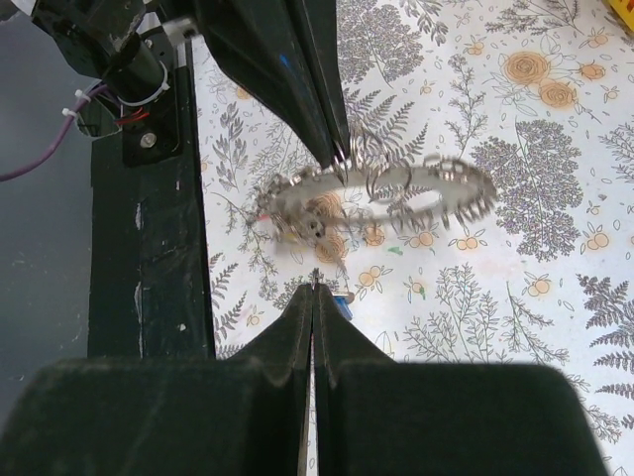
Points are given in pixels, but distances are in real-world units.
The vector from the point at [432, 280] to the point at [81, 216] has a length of 36.8 centimeters.
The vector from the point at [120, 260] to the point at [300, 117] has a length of 29.9 centimeters.
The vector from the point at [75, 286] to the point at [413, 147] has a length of 35.9 centimeters.
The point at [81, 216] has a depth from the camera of 41.8 centimeters.
